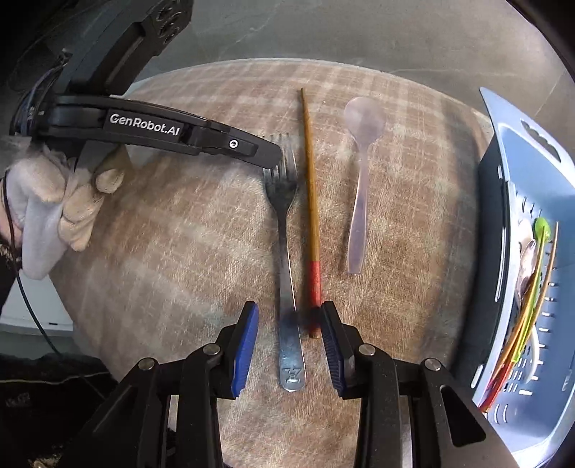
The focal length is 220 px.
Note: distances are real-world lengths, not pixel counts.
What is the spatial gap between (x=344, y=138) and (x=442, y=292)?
0.448ft

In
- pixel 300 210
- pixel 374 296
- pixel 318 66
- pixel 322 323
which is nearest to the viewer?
pixel 322 323

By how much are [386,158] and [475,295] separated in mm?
122

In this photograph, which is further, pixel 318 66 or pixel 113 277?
pixel 318 66

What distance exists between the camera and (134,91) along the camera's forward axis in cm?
26.2

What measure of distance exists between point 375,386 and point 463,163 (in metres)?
0.189

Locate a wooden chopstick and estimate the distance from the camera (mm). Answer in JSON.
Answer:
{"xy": [310, 162], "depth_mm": 155}

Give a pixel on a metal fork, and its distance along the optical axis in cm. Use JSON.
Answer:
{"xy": [283, 226], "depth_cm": 14.8}

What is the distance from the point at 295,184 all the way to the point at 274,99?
0.106 meters

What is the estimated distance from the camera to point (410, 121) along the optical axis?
0.154 m

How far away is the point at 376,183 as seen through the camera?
146 mm

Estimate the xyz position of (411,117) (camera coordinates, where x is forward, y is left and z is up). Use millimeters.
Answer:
(155, -113, 121)

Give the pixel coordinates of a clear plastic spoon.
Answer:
[359,186]

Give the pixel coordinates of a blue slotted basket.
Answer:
(510,202)

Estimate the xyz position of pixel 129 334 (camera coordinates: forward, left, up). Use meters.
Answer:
(0.146, 0.138, -0.074)

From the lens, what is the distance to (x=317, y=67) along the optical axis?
19.3cm

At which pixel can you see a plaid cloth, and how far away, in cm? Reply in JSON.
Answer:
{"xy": [162, 234], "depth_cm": 16.2}

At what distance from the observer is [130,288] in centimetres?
15.6

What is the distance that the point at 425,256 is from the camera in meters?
0.128

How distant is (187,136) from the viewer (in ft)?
0.282

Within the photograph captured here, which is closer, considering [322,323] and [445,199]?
[322,323]

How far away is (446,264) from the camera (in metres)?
0.124
